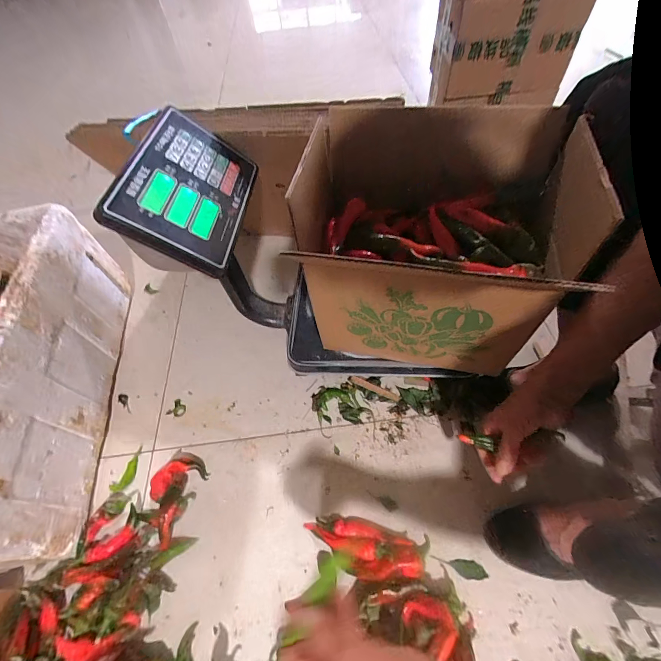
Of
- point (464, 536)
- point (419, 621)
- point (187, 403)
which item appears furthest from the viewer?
point (187, 403)

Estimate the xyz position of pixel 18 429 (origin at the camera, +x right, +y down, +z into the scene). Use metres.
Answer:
(-0.420, 0.133, 0.436)

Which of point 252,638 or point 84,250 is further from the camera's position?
point 84,250

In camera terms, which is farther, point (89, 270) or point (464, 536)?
point (89, 270)

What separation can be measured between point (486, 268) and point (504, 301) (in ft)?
0.139

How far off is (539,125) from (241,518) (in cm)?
67.9

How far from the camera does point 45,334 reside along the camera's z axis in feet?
1.664

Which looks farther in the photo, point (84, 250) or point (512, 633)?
point (84, 250)

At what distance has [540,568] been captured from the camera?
1.454 feet

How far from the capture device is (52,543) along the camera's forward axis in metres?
0.451

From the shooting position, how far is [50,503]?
18.15 inches

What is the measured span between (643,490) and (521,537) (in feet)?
0.656

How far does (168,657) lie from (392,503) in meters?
0.356

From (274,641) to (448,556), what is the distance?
26.3 centimetres

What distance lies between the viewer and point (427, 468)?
533 mm

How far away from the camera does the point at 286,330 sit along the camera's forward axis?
2.156 feet

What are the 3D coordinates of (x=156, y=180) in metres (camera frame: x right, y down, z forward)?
(-0.212, -0.182, 0.394)

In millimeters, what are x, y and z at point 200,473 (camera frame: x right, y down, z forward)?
(-220, 242, 547)

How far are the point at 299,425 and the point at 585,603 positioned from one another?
468 mm

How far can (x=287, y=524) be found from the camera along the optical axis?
0.508 m

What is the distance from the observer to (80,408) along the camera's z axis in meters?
0.547

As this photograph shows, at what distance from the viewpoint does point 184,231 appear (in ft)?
1.289

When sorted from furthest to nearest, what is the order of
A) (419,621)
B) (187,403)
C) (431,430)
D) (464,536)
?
(187,403) > (431,430) > (464,536) > (419,621)
